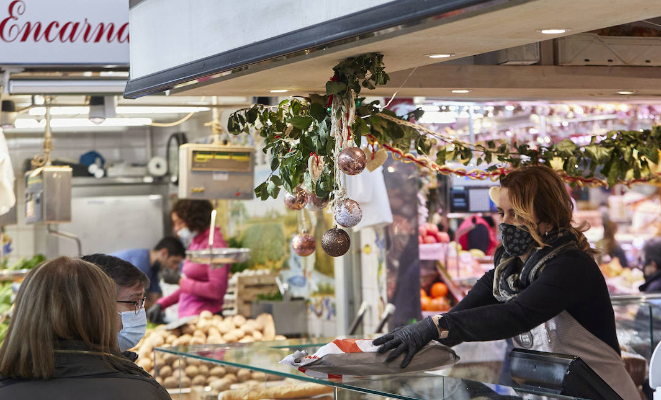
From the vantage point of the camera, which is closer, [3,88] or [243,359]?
[243,359]

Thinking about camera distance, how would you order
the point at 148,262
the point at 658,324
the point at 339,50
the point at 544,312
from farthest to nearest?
the point at 148,262 > the point at 658,324 > the point at 544,312 > the point at 339,50

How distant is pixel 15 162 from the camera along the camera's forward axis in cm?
1135

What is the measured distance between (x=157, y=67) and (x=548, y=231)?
5.57 ft

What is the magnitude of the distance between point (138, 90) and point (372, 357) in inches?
63.0

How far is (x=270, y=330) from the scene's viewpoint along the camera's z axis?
6275 mm

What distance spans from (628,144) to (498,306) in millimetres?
1810

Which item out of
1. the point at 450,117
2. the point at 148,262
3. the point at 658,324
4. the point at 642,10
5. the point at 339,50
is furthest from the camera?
the point at 148,262

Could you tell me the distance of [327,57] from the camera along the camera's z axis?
2.71 metres

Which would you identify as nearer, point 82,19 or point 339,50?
point 339,50

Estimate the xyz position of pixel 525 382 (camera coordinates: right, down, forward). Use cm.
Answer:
(67, 63, 292)

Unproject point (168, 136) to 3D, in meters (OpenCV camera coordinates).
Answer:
(-2.20, -0.86, 11.62)

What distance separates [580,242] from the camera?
328 centimetres

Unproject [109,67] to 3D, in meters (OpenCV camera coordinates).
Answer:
(-1.45, -0.87, 5.63)

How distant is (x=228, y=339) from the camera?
5.94 metres

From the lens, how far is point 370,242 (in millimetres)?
7529

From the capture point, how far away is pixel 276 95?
3.60 m

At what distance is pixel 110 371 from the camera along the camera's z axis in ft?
7.21

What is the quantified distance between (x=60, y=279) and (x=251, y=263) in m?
7.50

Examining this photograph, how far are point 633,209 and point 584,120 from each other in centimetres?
177

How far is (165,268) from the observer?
9127mm

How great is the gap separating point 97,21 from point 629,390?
13.2 feet

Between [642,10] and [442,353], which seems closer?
[642,10]
